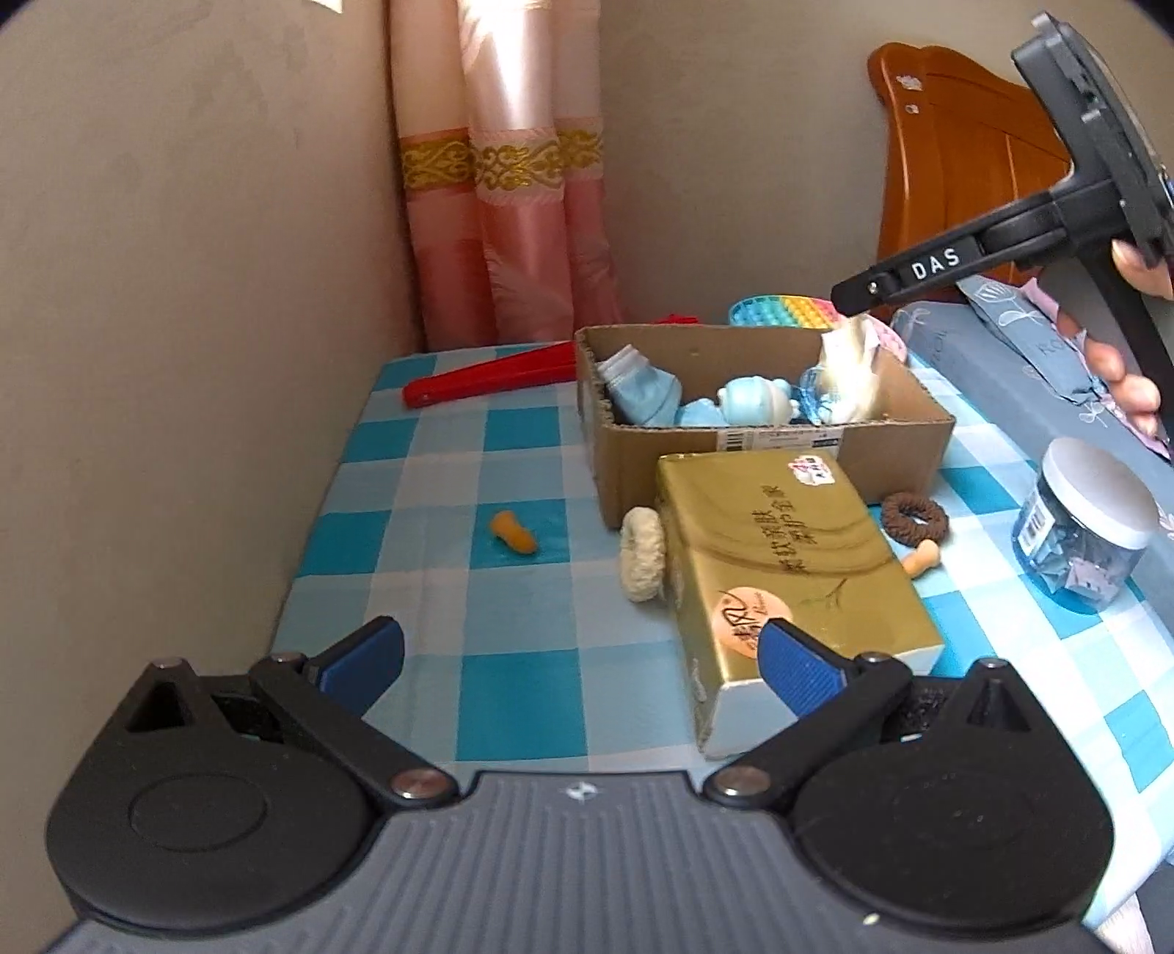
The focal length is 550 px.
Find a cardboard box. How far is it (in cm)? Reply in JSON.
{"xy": [886, 455], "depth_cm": 29.1}
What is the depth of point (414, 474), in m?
0.365
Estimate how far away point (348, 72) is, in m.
0.345
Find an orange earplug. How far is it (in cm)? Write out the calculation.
Pixel: (503, 525)
Opposite edges: (494, 514), (529, 554)
Apparent size = sqrt((529 - 494)**2 + (554 - 514)**2) = 53 px
Actual size ~ 3.1 cm
Distance = focal length * actual size / apparent size = 550 * 3.1 / 53 = 32.2 cm
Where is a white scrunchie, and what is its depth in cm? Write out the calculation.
Pixel: (642, 534)
Opposite edges: (642, 507), (642, 601)
Apparent size = 601 - 507 = 94 px
Actual size ~ 4.6 cm
Distance = focal length * actual size / apparent size = 550 * 4.6 / 94 = 26.9 cm
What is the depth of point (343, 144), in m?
0.366
